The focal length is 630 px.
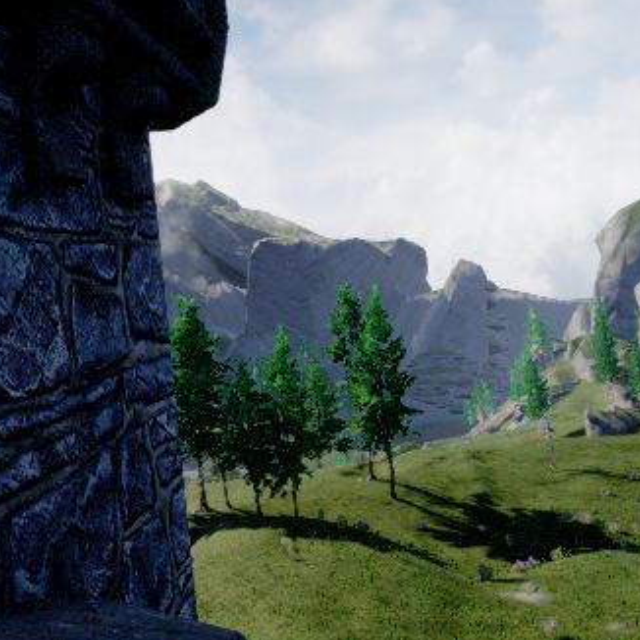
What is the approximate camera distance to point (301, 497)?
43.0m

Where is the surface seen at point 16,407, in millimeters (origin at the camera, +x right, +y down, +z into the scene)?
(-1436, 412, 2778)

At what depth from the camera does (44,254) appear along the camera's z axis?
3.08 metres

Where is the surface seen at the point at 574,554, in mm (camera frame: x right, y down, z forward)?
(11693, 11143, 33858)

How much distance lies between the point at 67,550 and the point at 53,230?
5.53ft

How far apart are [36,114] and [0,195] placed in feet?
1.59

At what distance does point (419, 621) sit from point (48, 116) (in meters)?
24.8

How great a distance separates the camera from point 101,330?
3.68 metres

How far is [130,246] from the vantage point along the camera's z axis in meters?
4.20

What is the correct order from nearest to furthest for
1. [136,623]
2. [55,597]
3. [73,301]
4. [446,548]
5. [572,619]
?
[136,623] → [55,597] → [73,301] → [572,619] → [446,548]

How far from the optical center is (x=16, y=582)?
2.72m

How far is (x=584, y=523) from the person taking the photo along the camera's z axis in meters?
38.3

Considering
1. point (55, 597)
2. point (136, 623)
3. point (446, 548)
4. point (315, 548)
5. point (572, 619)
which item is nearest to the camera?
point (136, 623)

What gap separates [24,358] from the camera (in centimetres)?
286

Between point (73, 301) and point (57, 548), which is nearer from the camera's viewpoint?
point (57, 548)

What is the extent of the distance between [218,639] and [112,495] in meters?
1.32

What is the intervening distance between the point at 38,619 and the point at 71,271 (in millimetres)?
1752

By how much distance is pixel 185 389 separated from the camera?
1542 inches

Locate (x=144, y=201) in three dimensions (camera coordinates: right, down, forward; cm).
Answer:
(-126, -84, 423)

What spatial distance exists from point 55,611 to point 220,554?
2923 centimetres

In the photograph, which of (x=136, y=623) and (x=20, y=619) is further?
(x=136, y=623)

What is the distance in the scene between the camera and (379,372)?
1580 inches

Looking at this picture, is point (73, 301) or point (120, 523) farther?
point (120, 523)
